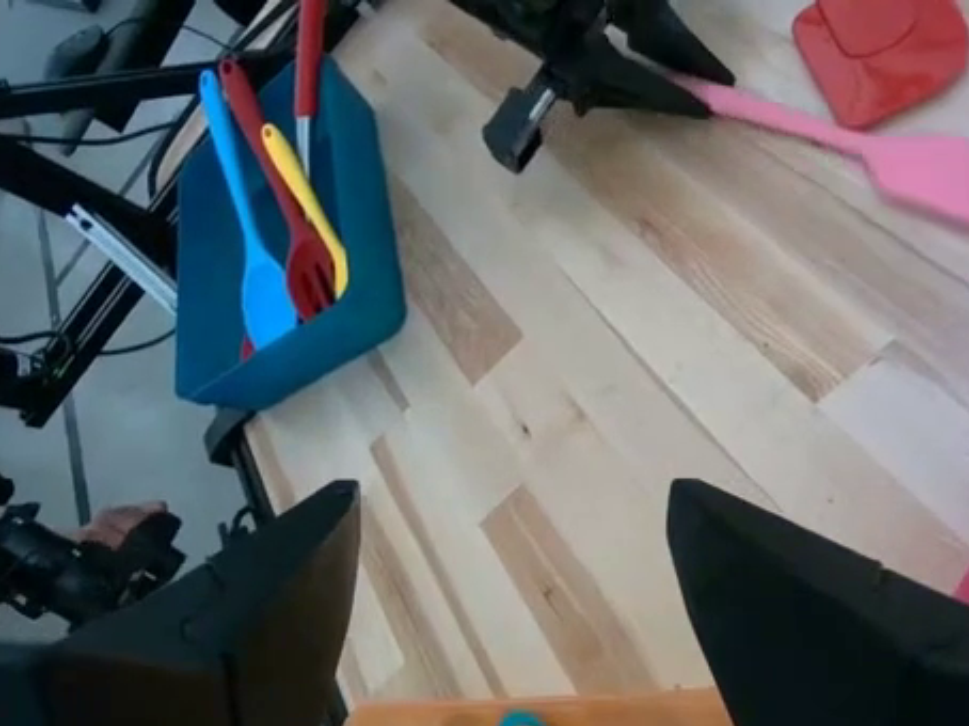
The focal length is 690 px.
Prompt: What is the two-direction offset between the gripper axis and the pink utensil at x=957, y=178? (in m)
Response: 0.214 to the right, 0.036 up

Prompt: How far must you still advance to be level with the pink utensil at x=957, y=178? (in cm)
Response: 22.3

